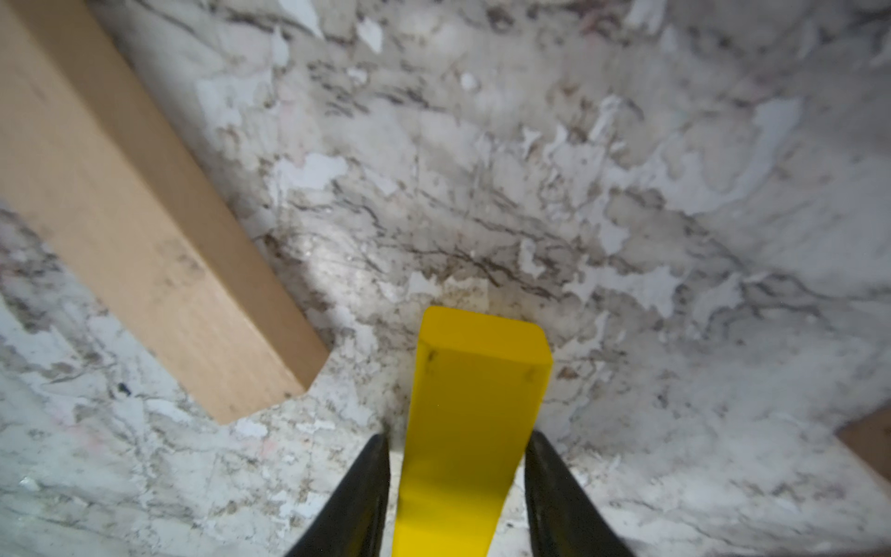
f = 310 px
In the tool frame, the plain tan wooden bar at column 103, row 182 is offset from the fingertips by 6.4 cm left, 7.7 cm up and 0.5 cm back.
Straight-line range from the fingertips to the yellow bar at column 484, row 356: 4.4 cm.
